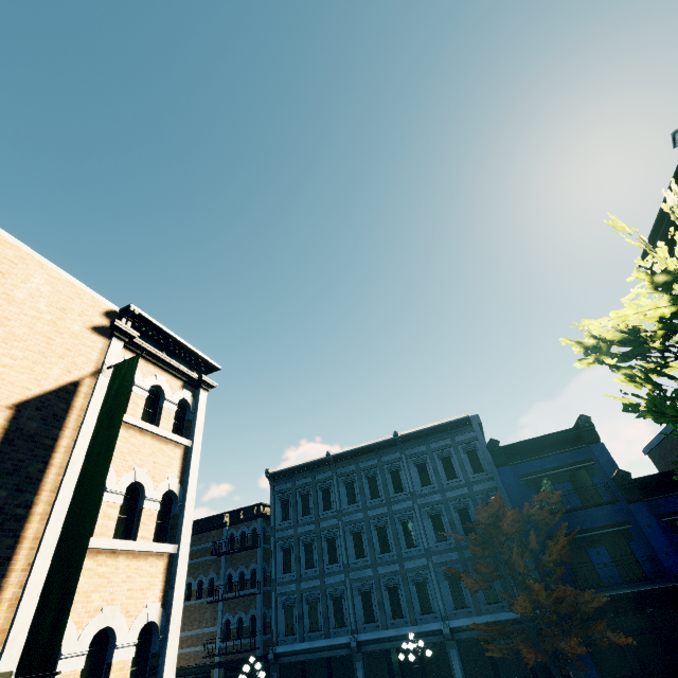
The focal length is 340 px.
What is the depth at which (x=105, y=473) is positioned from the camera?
19.5 ft

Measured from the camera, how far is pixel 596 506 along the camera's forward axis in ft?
55.7

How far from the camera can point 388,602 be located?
61.3 feet

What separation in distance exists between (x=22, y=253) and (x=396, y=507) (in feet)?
69.2

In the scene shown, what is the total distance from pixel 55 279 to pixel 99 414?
124 inches

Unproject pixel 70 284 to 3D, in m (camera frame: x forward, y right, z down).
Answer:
(7.66, -6.07, -1.23)

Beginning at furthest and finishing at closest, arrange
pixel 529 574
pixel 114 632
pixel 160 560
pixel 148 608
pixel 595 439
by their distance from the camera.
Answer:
pixel 595 439, pixel 529 574, pixel 160 560, pixel 148 608, pixel 114 632

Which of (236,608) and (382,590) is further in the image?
(236,608)

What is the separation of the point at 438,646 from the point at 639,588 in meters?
9.52

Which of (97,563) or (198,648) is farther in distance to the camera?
(198,648)

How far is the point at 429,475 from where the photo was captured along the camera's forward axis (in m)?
21.2

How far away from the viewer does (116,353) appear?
8055 mm

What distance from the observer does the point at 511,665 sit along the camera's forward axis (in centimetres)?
1562

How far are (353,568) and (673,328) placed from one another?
64.4 feet

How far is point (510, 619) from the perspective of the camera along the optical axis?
1614 centimetres

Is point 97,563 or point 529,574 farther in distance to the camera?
point 529,574

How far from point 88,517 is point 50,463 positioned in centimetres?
139

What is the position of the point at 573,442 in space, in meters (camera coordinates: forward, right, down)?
(18.84, 13.04, 5.74)

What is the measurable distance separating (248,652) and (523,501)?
59.0 ft

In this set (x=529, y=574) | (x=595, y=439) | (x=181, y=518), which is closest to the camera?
(x=181, y=518)

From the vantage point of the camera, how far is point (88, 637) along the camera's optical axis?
577 cm

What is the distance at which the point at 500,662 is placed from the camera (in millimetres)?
15797

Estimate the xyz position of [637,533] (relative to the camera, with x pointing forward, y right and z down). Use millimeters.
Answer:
(15969, 14048, 9157)
